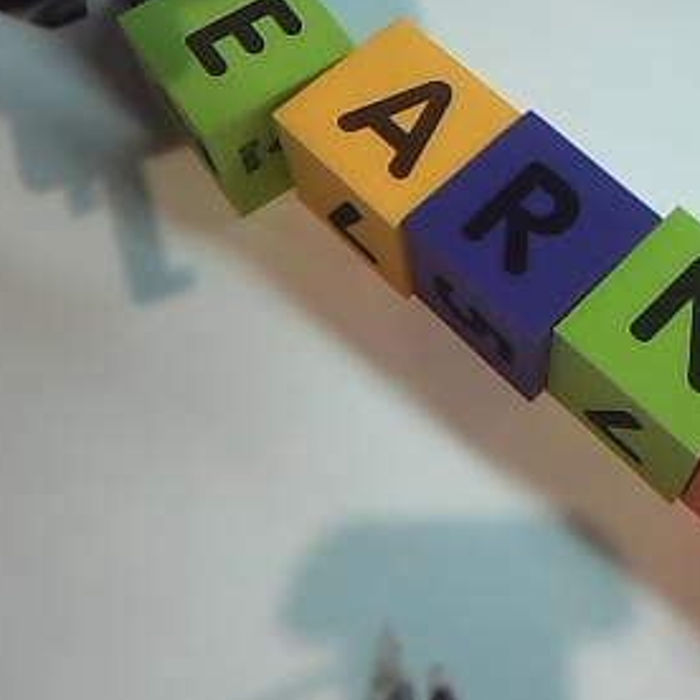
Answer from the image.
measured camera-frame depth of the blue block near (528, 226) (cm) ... 30.9
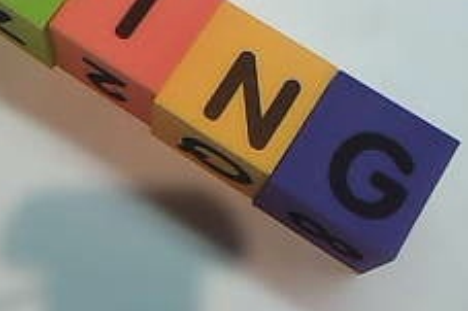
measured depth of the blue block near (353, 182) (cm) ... 33.6
